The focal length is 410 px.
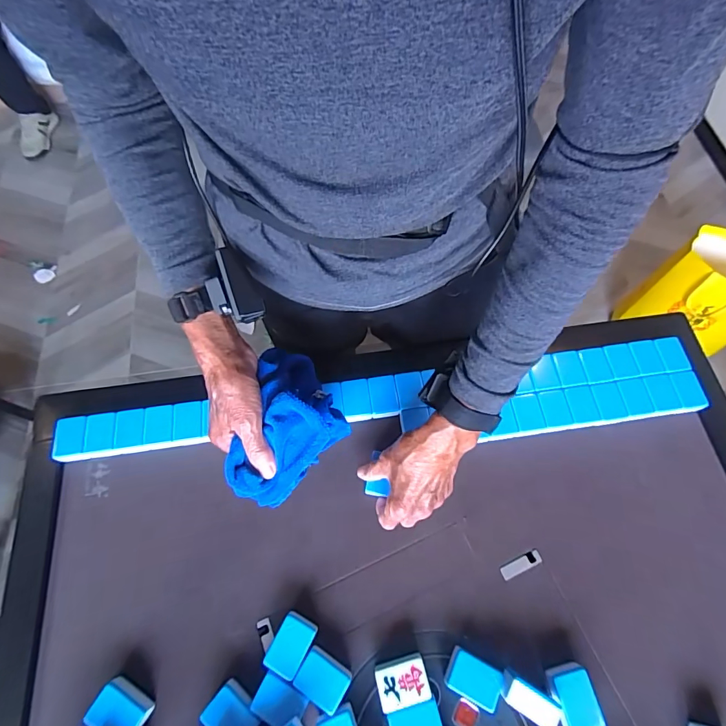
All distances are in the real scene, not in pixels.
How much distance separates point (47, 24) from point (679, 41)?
35.6cm

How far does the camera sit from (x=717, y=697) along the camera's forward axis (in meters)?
0.456

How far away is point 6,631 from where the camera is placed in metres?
0.476

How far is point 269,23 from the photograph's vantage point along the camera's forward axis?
175 mm

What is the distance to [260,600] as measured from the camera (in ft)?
1.611

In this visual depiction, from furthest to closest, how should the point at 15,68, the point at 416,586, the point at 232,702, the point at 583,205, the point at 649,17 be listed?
1. the point at 15,68
2. the point at 416,586
3. the point at 232,702
4. the point at 583,205
5. the point at 649,17

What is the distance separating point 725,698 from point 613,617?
0.137m

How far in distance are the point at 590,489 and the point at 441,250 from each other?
0.392m

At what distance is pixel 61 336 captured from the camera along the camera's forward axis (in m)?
1.609

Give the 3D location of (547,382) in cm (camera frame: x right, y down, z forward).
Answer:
(25.7, 2.7, 56.9)

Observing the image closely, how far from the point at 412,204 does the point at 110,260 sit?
1.825 m

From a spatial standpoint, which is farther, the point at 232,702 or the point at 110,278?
the point at 110,278

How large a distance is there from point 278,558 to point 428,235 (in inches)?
16.50

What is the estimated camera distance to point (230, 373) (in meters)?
0.397

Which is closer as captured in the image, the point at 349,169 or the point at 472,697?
the point at 349,169

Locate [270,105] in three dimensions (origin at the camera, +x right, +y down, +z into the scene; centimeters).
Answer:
(-4.9, -13.7, 22.0)

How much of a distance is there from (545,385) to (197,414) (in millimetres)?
473

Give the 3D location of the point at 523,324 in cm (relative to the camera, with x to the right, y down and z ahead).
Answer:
(13.1, -3.1, 33.6)

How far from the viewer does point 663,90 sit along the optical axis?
8.15 inches

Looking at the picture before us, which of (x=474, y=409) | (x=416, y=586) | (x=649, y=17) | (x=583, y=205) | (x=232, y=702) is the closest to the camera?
(x=649, y=17)

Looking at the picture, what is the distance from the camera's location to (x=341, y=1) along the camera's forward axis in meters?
0.168

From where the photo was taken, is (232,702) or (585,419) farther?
(585,419)

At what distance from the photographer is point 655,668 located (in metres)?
0.466
